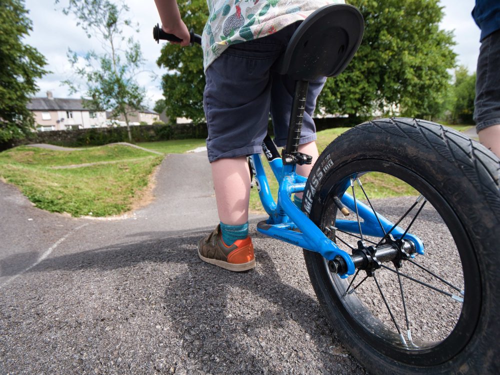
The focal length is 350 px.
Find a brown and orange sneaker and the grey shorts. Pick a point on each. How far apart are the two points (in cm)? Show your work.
Brown and orange sneaker: pixel (226, 252), depth ≈ 71.7 cm
Grey shorts: pixel (252, 97), depth ≈ 65.5 cm
Offset across the image ≈ 30.5 cm
Depth offset = 71.7 − 65.5 = 6.2 cm
Total distance = √(offset across the image² + depth offset²) = √(30.5² + 6.2²) = 31.1 cm
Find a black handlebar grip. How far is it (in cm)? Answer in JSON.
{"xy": [173, 37], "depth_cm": 82.8}
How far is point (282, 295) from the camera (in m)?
0.636
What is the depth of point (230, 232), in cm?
70.7
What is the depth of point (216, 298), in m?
0.633
